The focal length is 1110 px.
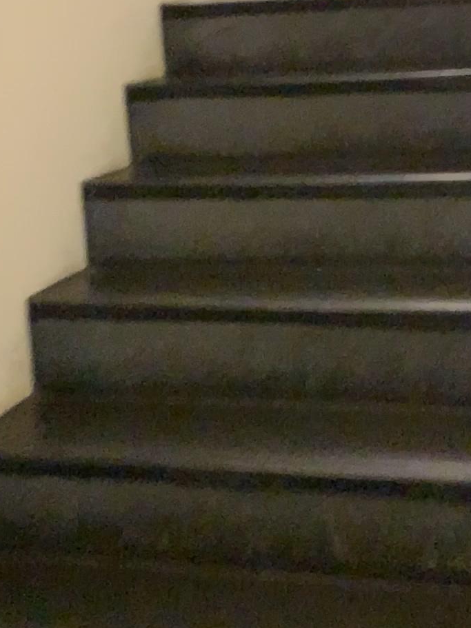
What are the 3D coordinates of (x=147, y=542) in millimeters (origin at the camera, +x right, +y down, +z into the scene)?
(-128, 335, 1635)

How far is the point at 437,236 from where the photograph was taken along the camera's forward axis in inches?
76.4

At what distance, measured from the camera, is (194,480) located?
161 cm

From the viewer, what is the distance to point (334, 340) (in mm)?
1784

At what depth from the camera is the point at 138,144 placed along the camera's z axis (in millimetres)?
2319

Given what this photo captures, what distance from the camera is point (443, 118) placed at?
2145 millimetres

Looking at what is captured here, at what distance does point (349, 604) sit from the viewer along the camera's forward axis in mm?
1513

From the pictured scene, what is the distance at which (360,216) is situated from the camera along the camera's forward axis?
1980 mm

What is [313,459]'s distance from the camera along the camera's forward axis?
1.62 m

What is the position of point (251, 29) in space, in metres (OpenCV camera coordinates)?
(0.04, -0.64, 2.49)

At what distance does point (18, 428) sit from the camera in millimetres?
1808

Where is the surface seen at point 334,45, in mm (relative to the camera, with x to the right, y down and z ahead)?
(219, -594, 2429)

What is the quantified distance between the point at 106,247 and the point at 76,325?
25cm
